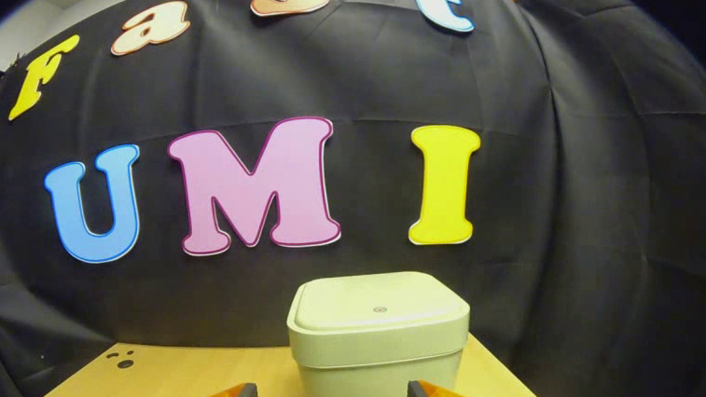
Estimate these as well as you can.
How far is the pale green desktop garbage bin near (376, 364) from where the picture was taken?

25 centimeters

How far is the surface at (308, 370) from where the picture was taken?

26 centimeters

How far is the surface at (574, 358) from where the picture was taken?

52 centimeters

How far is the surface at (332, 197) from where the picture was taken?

63 centimeters

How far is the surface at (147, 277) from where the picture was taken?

59 centimeters

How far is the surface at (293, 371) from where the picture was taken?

58 centimeters

